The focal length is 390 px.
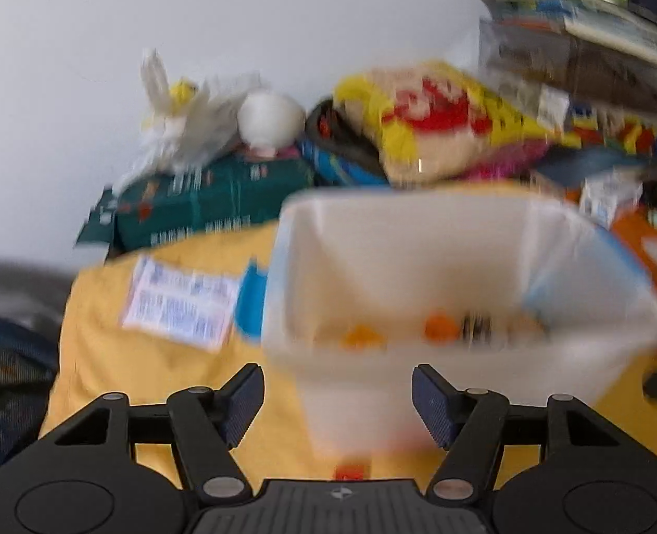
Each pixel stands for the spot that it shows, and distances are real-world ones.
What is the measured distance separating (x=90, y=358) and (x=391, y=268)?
1.005 feet

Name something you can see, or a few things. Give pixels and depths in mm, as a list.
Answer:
- dark green carton (213, 199): 456 mm
- white crumpled plastic bag (182, 118): 418 mm
- white printed paper label (182, 303): 371 mm
- yellow-and-red snack bag (442, 123): 411 mm
- yellow cloth (99, 332): 343 mm
- open storage bin (463, 280): 362 mm

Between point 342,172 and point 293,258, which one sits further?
point 342,172

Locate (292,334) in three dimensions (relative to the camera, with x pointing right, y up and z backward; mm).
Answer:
(-19, -35, -199)

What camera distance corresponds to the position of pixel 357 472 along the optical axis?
0.840ft

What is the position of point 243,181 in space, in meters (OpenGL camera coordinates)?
(-0.106, 0.107, -0.469)

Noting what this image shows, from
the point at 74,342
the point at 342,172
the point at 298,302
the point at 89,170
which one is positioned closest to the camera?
the point at 298,302

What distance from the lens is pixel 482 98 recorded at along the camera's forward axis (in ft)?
1.431

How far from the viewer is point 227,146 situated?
0.528 metres

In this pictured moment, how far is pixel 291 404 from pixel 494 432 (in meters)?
0.255

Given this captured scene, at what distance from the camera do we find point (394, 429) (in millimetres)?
241

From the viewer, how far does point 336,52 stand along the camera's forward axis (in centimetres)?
56.1

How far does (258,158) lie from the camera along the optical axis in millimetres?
525

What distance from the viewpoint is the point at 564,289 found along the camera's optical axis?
0.314 metres

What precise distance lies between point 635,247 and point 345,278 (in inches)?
13.33

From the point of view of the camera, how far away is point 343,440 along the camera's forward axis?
25.4cm

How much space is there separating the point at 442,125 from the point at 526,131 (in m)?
0.134

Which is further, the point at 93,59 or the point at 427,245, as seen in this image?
the point at 93,59
